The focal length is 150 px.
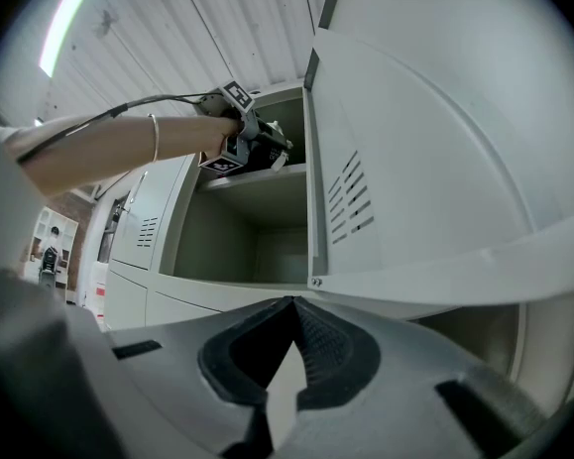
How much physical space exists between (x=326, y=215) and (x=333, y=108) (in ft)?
0.410

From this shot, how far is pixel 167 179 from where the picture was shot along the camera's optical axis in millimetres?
278

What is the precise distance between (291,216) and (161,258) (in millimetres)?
344

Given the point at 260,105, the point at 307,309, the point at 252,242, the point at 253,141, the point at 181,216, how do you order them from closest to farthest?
the point at 307,309
the point at 181,216
the point at 253,141
the point at 260,105
the point at 252,242

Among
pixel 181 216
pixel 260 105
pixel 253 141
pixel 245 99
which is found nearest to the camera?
pixel 245 99

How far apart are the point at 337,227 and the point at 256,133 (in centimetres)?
21.8

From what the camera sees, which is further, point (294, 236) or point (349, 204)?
point (294, 236)

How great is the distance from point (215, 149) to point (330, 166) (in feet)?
0.617

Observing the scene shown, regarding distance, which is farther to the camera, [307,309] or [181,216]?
[181,216]

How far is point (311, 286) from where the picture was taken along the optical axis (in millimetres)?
127

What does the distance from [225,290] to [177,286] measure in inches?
3.37

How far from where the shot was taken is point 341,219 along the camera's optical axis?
121mm

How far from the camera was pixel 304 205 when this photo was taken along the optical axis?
14.70 inches

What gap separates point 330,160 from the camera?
148 mm

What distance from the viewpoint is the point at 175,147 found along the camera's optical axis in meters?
0.179

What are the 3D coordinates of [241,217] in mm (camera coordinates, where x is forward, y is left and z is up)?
(481, 151, 39)

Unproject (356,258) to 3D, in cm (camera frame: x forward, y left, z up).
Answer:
(9.6, -4.8, -2.0)

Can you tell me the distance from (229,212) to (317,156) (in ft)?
1.041

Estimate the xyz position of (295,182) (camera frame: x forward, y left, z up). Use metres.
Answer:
(0.279, -0.017, 0.090)

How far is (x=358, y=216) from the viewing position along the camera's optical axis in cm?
9.5

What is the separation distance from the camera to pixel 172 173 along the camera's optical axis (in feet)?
0.911

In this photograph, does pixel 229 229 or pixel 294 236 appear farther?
pixel 294 236

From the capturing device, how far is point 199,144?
19.8 centimetres
